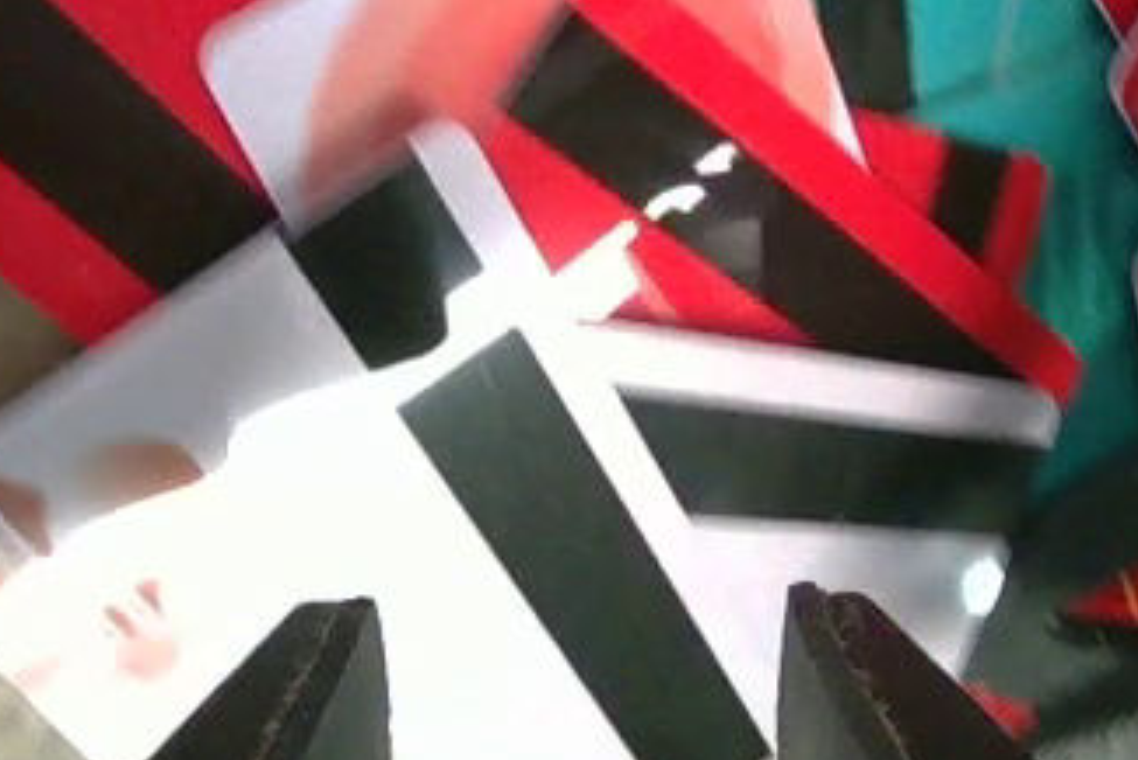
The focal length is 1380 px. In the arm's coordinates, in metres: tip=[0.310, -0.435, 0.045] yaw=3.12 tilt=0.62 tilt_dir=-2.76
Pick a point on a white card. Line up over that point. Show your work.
White card: at (218, 471)
Going straight down, the gripper lands at: (394, 513)
Gap right in the picture ≈ -0.015 m
Gap up in the picture ≈ 0.008 m
Picture right, in the arm's axes = (cos(yaw), sin(yaw)) = (cos(3.12), sin(3.12)) = (-1.000, 0.022)
Picture up, in the arm's axes = (-sin(yaw), cos(yaw)) = (-0.022, -1.000)
Move = gap right × picture right + gap up × picture up = -0.015 × (-1.000, 0.022) + 0.008 × (-0.022, -1.000) = (0.015, -0.008) m
New position = tip + move = (0.310, -0.435) + (0.015, -0.008) = (0.325, -0.443) m
Length of the move = √(0.015² + (-0.008)²) = 0.017 m
Lined up already (within 0.02 m)? 0.017 < 0.02, so yes
